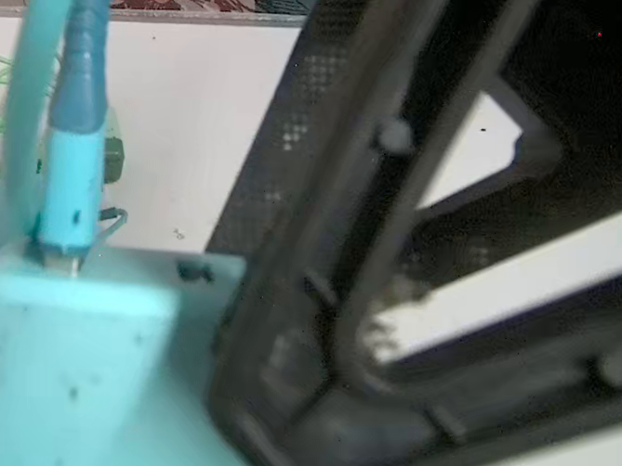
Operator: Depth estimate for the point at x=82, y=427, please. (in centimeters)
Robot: Its depth is about 7.4 centimeters.
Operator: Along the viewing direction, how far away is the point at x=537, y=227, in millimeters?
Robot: 116 millimeters, roughly.
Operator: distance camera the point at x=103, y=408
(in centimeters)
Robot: About 7.4 centimeters.
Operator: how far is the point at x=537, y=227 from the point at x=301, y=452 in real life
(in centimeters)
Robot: Best guess: 6.4 centimeters.
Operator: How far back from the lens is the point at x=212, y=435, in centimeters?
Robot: 7.8 centimeters.
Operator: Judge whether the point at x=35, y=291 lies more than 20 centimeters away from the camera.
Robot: No
